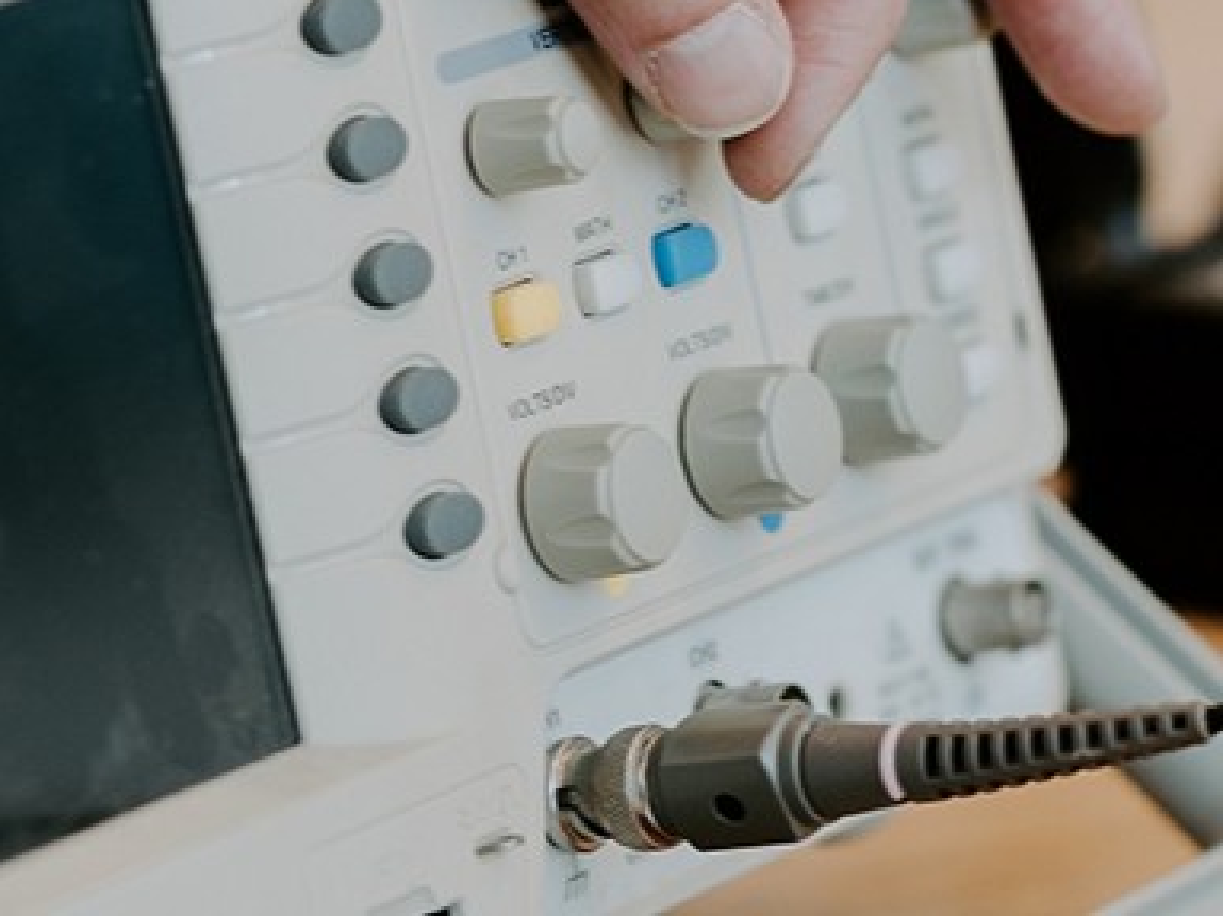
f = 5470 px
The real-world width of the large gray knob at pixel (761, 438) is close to 1.5 centimetres.
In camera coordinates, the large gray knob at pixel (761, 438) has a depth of 54.9 centimetres.
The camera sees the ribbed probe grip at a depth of 52.3 centimetres.
